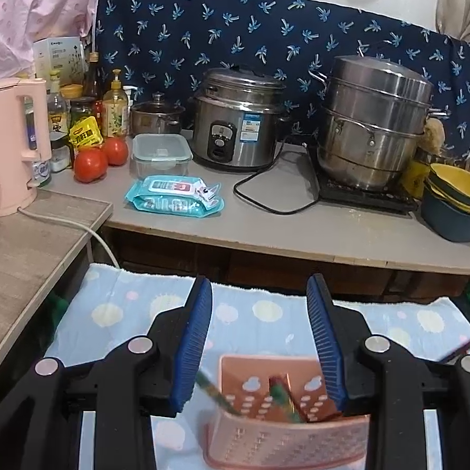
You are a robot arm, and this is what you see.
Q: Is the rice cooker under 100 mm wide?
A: no
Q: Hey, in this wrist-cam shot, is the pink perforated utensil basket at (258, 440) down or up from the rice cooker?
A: down
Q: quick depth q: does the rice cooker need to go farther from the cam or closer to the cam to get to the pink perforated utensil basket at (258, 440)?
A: closer
